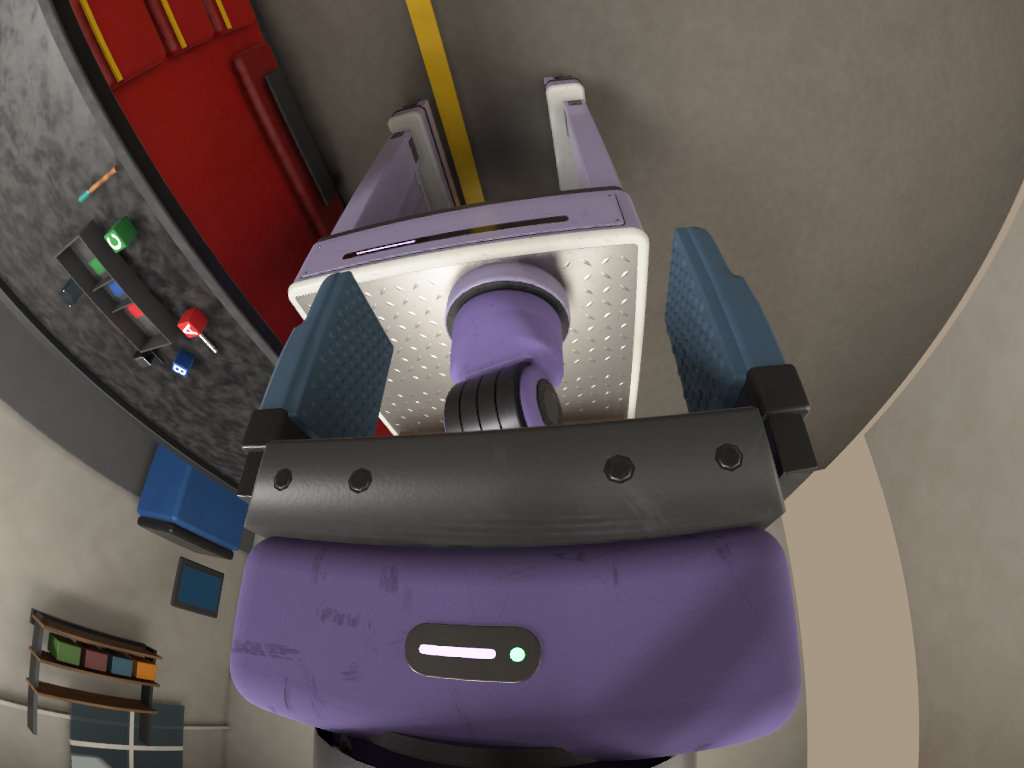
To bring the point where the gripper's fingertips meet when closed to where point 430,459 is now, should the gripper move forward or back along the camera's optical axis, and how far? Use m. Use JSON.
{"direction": "back", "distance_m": 0.059}

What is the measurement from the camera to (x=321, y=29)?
35.84 inches

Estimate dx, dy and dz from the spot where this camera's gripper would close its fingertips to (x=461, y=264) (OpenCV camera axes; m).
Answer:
(-0.072, -0.141, 0.455)

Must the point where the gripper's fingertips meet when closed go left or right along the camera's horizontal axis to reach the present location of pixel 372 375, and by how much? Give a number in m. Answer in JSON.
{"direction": "left", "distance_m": 0.046}

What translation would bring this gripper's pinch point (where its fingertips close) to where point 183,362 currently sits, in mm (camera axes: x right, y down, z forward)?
(-809, -25, 701)

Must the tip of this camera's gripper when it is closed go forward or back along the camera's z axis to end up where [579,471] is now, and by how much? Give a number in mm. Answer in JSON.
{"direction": "back", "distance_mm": 65}

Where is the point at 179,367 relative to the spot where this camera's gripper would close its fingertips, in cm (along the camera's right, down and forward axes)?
(-81.9, -1.2, 69.6)

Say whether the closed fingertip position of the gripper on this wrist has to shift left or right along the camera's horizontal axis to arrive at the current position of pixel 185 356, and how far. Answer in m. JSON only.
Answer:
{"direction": "left", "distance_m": 0.810}

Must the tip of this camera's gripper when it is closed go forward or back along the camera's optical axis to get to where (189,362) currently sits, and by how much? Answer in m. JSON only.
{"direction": "forward", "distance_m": 0.715}

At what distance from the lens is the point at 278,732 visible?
7.775 ft

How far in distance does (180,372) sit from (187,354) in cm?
5.0

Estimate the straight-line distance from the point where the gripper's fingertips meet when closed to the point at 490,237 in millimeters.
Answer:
483

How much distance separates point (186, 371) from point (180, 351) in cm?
5.3

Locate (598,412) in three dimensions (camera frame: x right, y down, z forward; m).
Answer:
(0.186, 0.061, 0.901)

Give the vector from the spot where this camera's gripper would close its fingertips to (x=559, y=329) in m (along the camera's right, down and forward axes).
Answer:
(0.065, -0.047, 0.458)

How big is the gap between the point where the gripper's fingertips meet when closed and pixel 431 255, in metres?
0.491

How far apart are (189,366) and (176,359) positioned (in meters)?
0.040

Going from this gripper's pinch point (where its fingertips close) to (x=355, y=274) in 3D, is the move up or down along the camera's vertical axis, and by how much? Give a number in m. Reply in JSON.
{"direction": "up", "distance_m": 0.137}

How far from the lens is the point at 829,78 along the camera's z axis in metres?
0.920

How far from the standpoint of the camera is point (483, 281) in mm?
561
